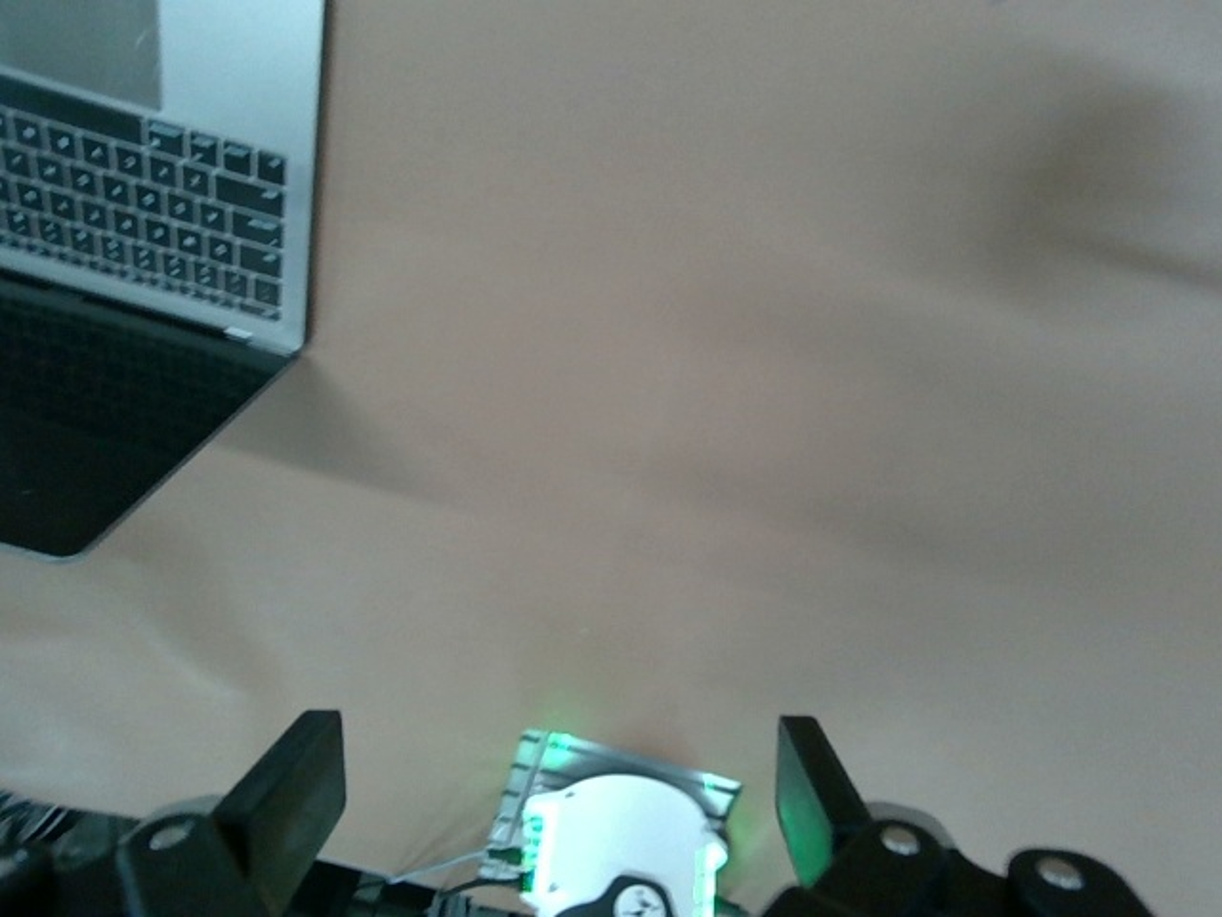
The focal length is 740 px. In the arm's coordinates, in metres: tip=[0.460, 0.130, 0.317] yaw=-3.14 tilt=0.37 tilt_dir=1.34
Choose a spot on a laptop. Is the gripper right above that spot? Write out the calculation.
Laptop: pixel (159, 119)
Spot straight below the gripper: (637, 316)
Offset right in the picture ≈ -0.266 m
Offset up in the picture ≈ 0.112 m
Picture right, in the arm's axes = (cos(yaw), sin(yaw)) = (cos(-3.14), sin(-3.14)) = (-1.000, -0.002)
Picture up, in the arm's axes = (-sin(yaw), cos(yaw)) = (0.002, -1.000)
Move = offset right * picture right + offset up * picture up = -0.266 * (-1.000, -0.002) + 0.112 * (0.002, -1.000) = (0.266, -0.111) m
New position = tip + move = (0.460, 0.130) + (0.266, -0.111) = (0.726, 0.019) m
Length of the move = sqrt(0.266^2 + (-0.111)^2) = 0.288 m
Lined up (within 0.02 m)? 0.288 >= 0.02, so no
